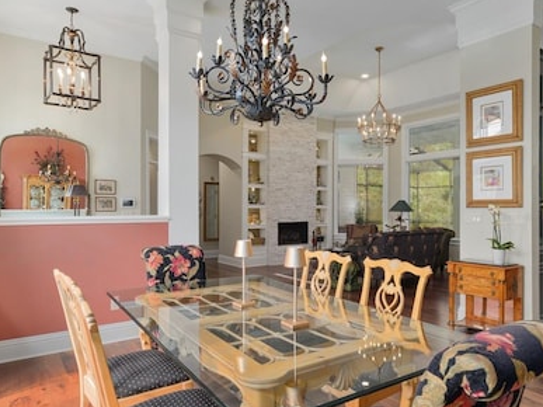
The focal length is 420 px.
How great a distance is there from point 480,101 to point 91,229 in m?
4.01

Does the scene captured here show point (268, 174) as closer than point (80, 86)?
No

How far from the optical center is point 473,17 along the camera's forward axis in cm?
440

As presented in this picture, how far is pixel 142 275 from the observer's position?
405cm

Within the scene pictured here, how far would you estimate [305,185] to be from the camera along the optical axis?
9.39 metres

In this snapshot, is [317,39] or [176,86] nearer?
[176,86]

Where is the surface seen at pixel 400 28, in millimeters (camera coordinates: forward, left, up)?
(5652, -1729, 2324)

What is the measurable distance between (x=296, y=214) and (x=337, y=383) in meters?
7.88

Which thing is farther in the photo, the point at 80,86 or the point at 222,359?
the point at 80,86

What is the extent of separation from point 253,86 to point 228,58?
0.23 metres

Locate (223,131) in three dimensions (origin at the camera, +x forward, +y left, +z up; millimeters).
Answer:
(8701, 958, 1462)

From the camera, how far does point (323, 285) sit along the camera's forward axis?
2.94 metres

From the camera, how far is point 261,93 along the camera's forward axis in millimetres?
2644

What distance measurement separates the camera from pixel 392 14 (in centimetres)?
487

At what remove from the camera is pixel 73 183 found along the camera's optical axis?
239 inches

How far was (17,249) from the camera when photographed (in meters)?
3.56

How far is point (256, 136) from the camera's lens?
361 inches

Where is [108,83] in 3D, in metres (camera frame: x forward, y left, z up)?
(6.31, 2.36, 1.74)

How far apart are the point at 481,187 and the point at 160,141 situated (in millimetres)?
3312

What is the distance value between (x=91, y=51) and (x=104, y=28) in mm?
892

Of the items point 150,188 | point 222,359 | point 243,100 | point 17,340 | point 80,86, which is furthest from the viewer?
point 150,188

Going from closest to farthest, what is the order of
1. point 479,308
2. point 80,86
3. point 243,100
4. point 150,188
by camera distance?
point 243,100 < point 479,308 < point 80,86 < point 150,188

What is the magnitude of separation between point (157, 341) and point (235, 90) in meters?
1.58
